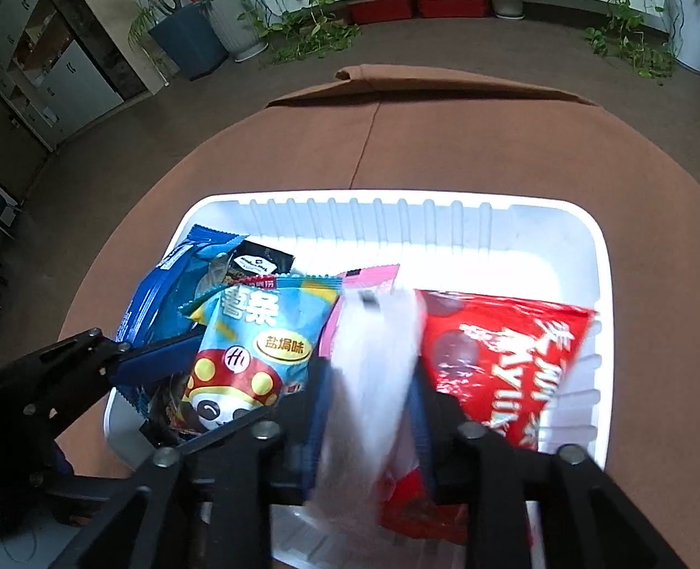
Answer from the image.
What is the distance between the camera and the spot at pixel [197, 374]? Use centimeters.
13.6cm
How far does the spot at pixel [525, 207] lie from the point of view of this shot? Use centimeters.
16.0cm
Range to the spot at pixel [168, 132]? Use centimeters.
159.0cm
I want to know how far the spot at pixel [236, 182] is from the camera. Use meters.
0.302m
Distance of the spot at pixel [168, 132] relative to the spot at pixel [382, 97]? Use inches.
71.6in
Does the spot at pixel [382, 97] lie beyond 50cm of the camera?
no
